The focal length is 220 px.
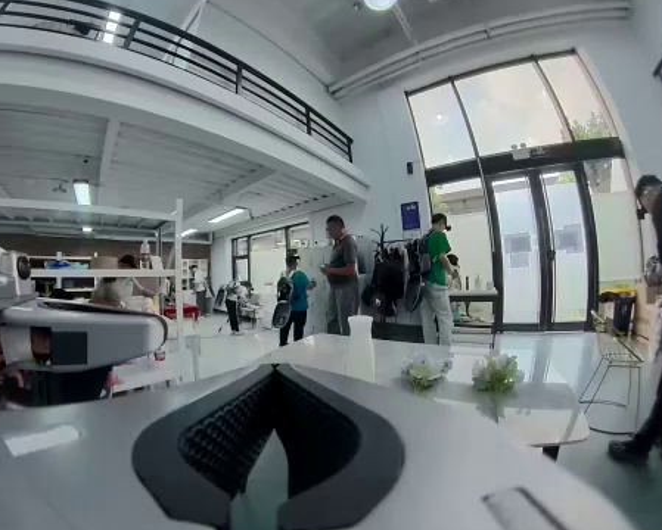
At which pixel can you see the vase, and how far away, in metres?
[360, 330], 0.711 metres

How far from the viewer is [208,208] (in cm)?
364.5

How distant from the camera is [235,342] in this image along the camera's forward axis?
3.824m

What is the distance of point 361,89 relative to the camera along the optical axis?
3.827 metres

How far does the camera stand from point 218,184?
3168 mm

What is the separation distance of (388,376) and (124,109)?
2271mm

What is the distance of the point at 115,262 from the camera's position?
3.738 ft

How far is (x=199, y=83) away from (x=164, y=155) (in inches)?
45.77

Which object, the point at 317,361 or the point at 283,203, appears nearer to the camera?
the point at 317,361

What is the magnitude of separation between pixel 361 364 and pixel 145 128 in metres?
2.643

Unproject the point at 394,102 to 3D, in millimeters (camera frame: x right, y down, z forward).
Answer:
(1341, -3048, 3721)

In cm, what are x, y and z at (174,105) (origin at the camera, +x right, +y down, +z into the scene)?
(-117.7, -129.7, 123.9)

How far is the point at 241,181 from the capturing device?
305.4 centimetres

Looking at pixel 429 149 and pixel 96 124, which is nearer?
pixel 96 124

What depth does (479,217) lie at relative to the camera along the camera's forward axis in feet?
10.962

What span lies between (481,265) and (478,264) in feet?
0.168

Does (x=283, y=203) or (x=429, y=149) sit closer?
(x=429, y=149)

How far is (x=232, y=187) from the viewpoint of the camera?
3173 mm
